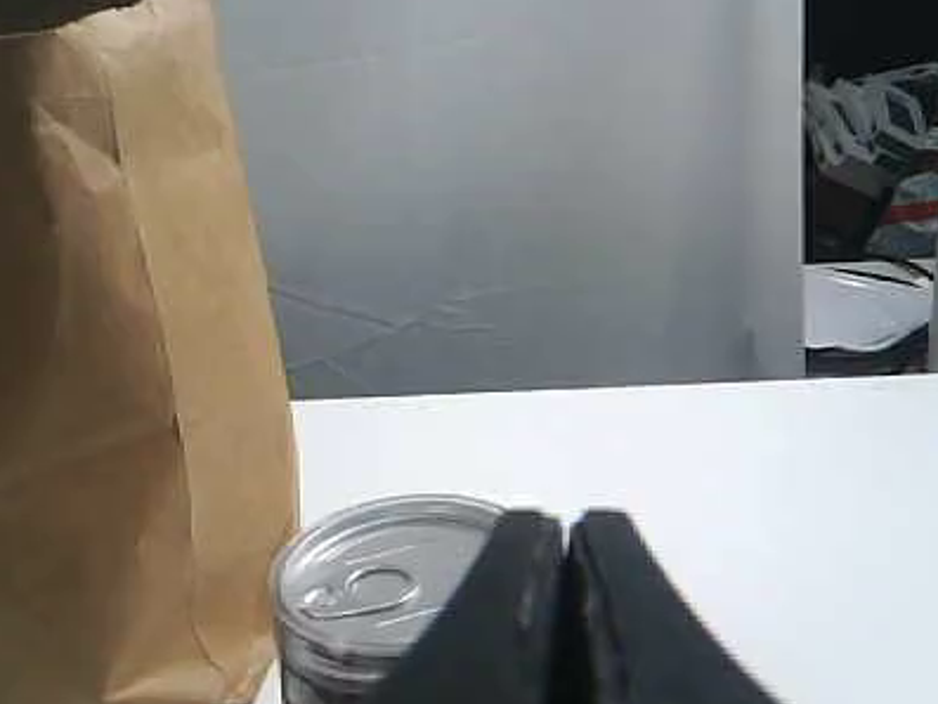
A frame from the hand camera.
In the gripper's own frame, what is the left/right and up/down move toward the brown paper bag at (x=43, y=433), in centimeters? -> 16.1 centimeters to the left; 8.9 centimeters down
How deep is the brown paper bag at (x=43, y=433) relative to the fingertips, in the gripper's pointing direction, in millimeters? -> around 242 millimeters
